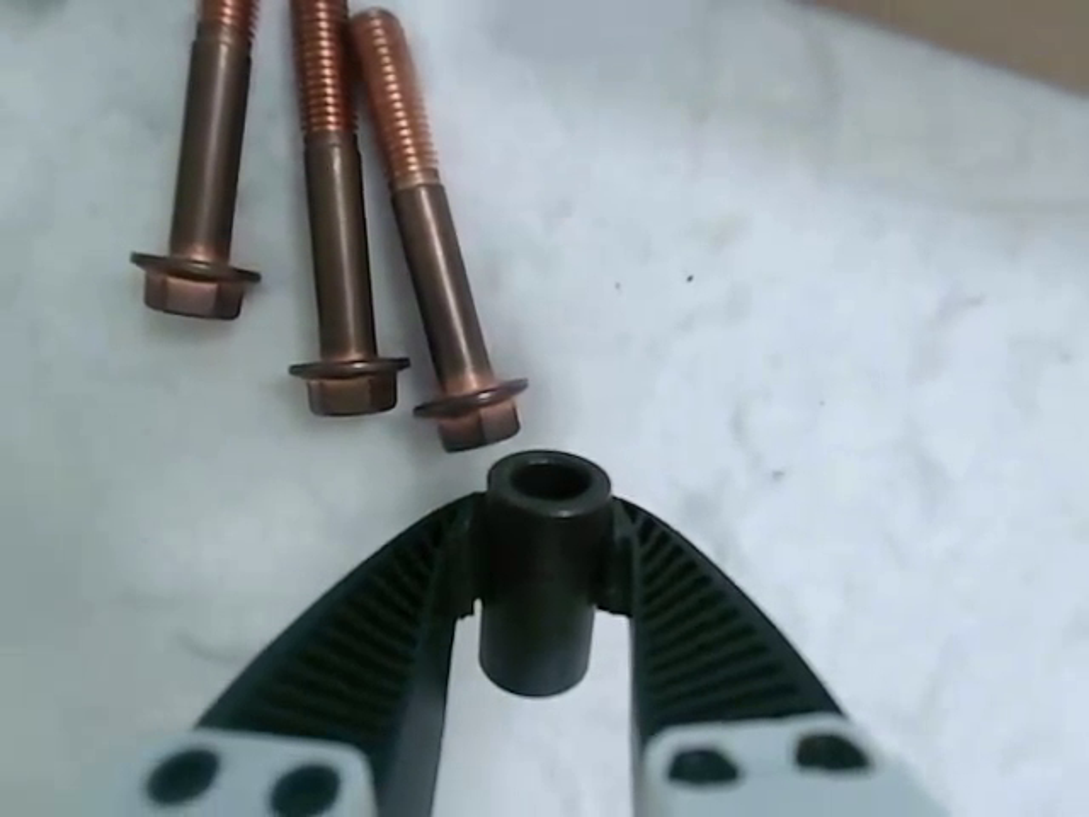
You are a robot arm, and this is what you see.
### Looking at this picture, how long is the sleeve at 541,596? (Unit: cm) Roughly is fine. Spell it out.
Four centimetres

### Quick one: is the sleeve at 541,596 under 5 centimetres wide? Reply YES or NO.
YES

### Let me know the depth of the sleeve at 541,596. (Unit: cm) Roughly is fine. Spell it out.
Twelve centimetres

